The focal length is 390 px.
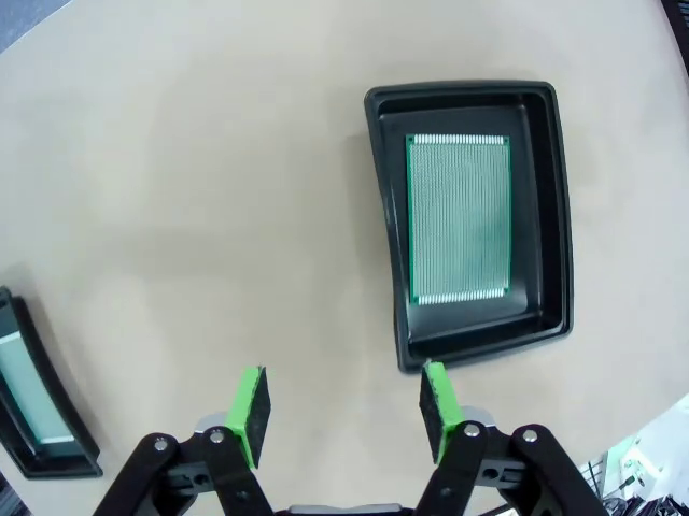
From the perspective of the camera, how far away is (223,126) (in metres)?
0.249

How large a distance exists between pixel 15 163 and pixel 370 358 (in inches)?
13.65

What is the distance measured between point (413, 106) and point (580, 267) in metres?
0.191

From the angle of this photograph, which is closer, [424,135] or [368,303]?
[424,135]

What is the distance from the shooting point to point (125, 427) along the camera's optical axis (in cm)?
29.1

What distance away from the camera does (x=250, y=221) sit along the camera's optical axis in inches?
10.37

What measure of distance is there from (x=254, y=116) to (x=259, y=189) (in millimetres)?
52

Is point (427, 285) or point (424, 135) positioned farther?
point (427, 285)

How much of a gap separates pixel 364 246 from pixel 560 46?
0.234 m

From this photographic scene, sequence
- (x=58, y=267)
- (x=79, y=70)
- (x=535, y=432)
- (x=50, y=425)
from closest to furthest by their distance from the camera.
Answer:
(x=535, y=432) < (x=79, y=70) < (x=58, y=267) < (x=50, y=425)

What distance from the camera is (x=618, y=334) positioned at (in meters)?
0.300

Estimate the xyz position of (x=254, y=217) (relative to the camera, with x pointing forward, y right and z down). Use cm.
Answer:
(26.3, -6.2, -3.1)

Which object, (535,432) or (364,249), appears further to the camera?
(364,249)

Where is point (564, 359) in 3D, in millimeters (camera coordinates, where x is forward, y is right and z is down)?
(300, 196, 87)

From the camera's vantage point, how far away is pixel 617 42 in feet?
0.811

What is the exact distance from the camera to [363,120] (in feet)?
0.834

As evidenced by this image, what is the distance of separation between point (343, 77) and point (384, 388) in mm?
234

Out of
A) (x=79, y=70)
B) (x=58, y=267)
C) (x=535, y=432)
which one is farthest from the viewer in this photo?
(x=58, y=267)

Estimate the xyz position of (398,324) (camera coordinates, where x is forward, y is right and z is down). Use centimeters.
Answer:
(24.9, 3.5, 4.0)

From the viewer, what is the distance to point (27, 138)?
0.236m

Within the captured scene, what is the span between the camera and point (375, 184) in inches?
10.36

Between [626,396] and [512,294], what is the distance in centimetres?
20.7

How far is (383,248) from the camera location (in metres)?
0.273
